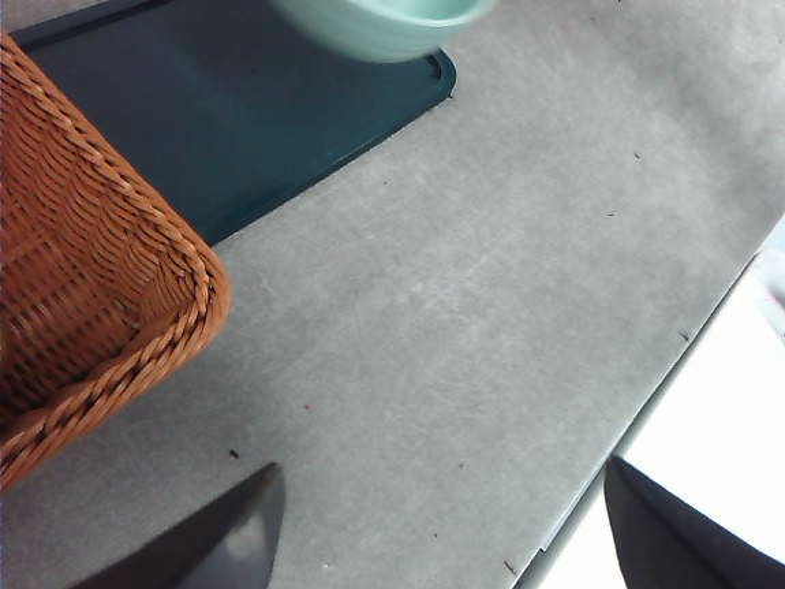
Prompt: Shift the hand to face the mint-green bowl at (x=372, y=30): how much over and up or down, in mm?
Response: You'd go 39 millimetres to the left and 102 millimetres up.

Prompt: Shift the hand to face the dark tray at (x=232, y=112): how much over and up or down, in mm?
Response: You'd go 133 millimetres to the left and 61 millimetres up.

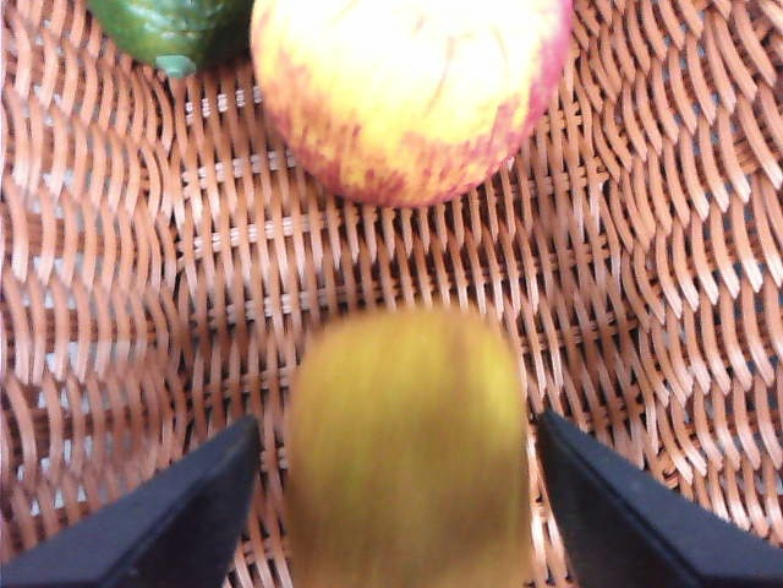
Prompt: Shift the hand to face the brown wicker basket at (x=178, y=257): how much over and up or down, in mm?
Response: You'd go 66 millimetres to the left and 24 millimetres up.

